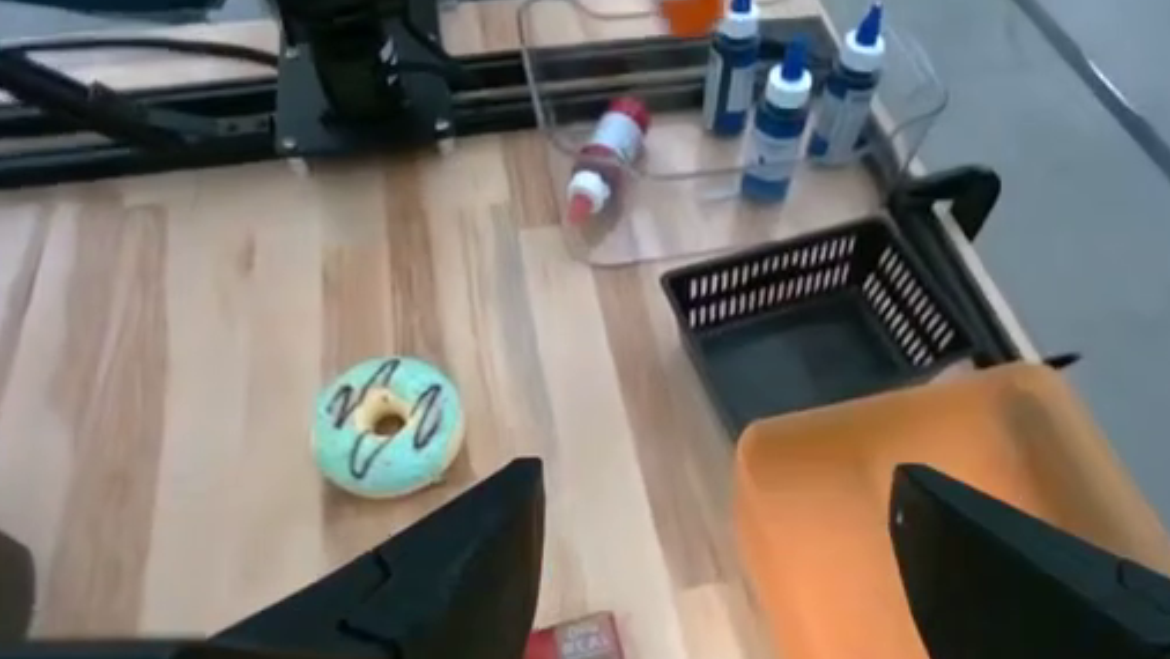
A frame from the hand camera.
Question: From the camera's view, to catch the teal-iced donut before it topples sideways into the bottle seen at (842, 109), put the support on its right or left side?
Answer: right

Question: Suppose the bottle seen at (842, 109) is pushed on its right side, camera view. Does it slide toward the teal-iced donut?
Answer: yes

